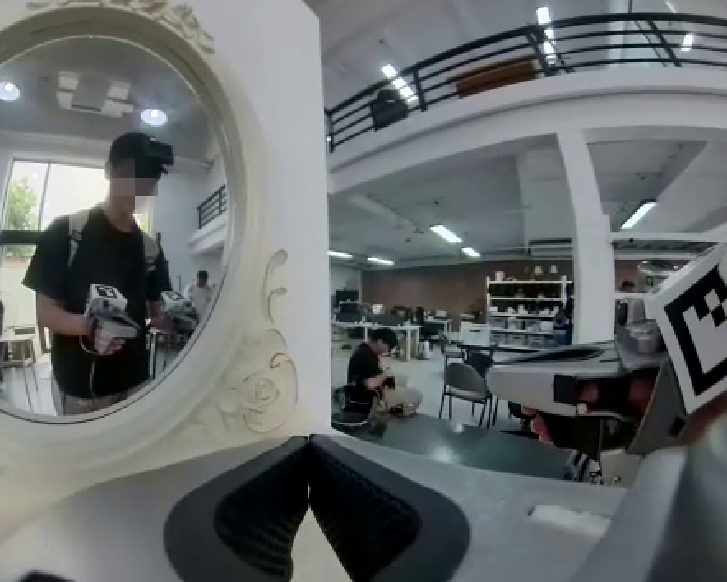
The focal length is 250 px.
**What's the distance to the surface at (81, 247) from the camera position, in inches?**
It's roughly 6.5 in from the lens.

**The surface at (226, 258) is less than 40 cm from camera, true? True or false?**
True.

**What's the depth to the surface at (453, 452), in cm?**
The surface at (453, 452) sits about 170.9 cm away.

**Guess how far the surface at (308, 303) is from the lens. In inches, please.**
Close to 18.9 in.

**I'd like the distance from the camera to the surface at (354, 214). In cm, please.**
Somewhere near 379.9 cm.

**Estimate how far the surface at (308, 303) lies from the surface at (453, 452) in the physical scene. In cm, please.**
Roughly 192.2 cm in a straight line.

